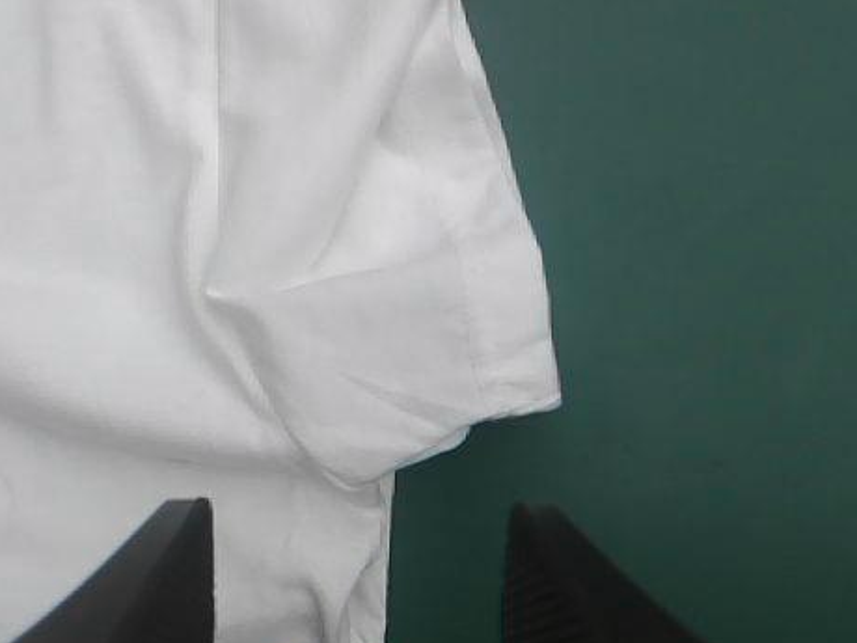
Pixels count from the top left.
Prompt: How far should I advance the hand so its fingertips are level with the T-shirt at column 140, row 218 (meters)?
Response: around 0.165m

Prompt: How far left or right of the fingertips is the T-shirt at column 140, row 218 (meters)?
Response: 0.064m to the left

